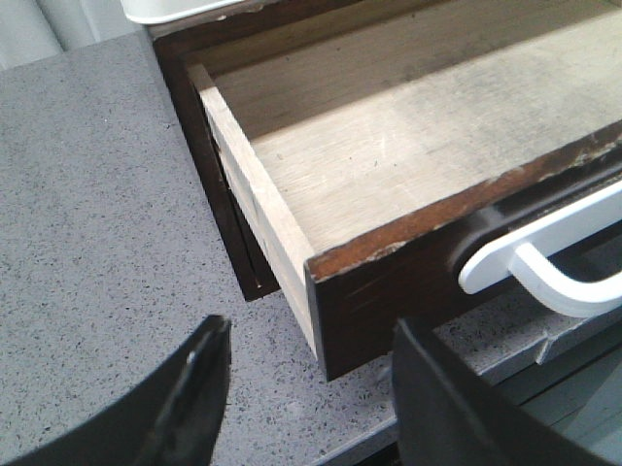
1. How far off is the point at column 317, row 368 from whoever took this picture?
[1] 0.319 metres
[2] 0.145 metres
1
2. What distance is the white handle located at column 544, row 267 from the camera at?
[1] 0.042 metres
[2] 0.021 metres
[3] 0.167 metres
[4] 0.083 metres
3
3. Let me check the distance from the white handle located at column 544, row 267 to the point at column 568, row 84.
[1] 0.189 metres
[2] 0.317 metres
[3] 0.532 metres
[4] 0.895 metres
1
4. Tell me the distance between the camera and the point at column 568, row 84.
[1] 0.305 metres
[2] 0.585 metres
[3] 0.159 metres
1
